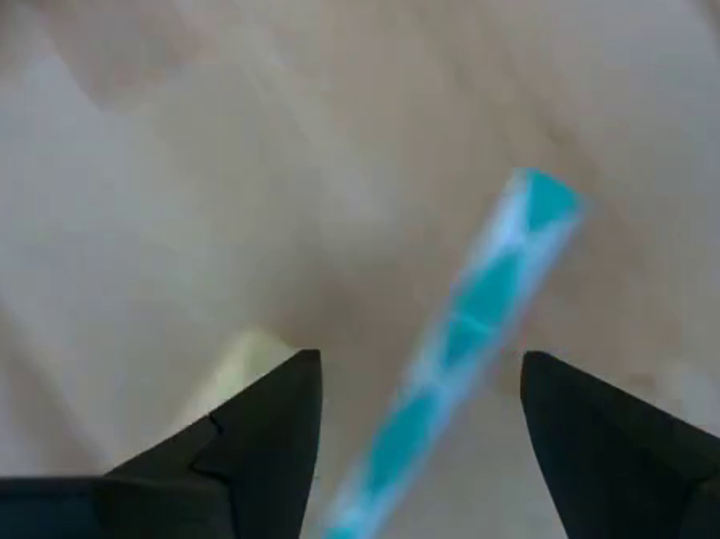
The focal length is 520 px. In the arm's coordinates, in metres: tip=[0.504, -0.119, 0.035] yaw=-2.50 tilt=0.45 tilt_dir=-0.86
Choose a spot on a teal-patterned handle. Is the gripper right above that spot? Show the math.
Teal-patterned handle: pixel (461, 349)
Spot straight below the gripper: (422, 369)
Error right in the picture ≈ 0.009 m
Error up in the picture ≈ 0.004 m
Picture right, in the arm's axes = (cos(yaw), sin(yaw)) = (cos(-2.50), sin(-2.50)) = (-0.801, -0.598)
Picture up, in the arm's axes = (-sin(yaw), cos(yaw)) = (0.598, -0.801)
Move = error right × picture right + error up × picture up = 0.009 × (-0.801, -0.598) + 0.004 × (0.598, -0.801) = (-0.005, -0.009) m
Goal = tip + move = (0.504, -0.119) + (-0.005, -0.009) = (0.499, -0.128) m
Distance to move = √((-0.005)² + (-0.009)²) = 0.010 m
Lined up (within 0.02 m)? 0.010 < 0.02, so yes
